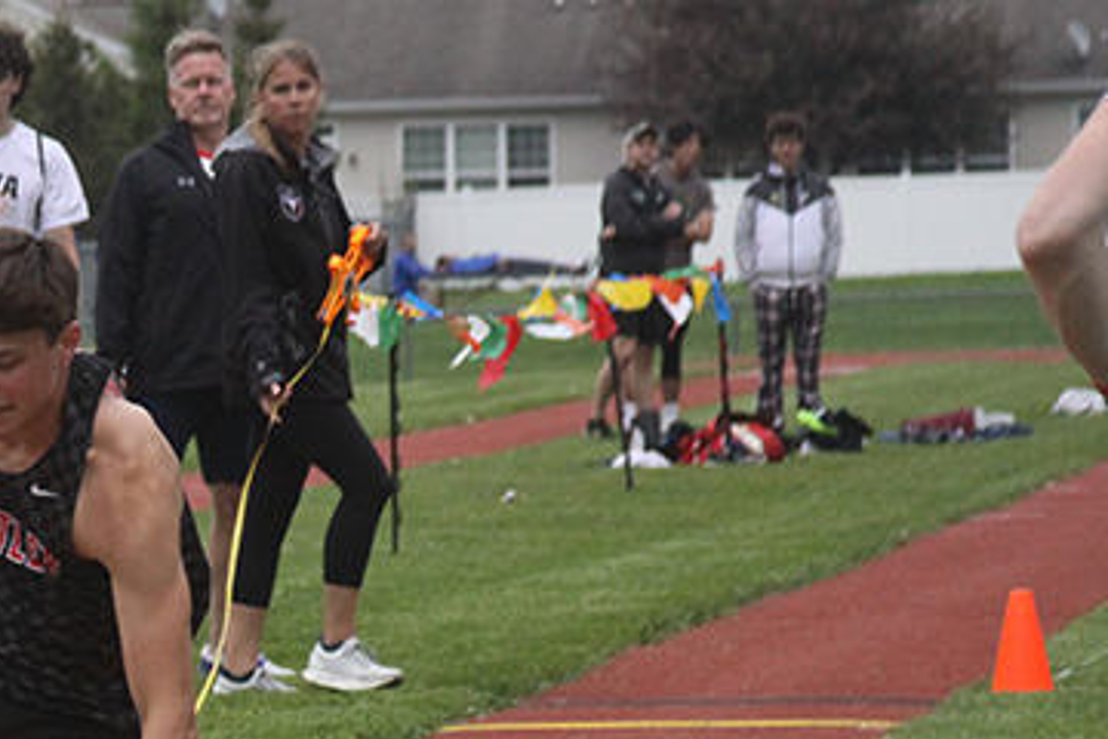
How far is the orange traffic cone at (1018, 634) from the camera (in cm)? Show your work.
Edges: (1022, 588), (1022, 693)
Real size ≈ 36.8 cm
Apparent size = 693 − 588 = 105 px
Focal length ≈ 5420 px
Distance from the camera = focal length × real size ÷ apparent size = 5420 × 36.8 ÷ 105 = 1899.6 cm
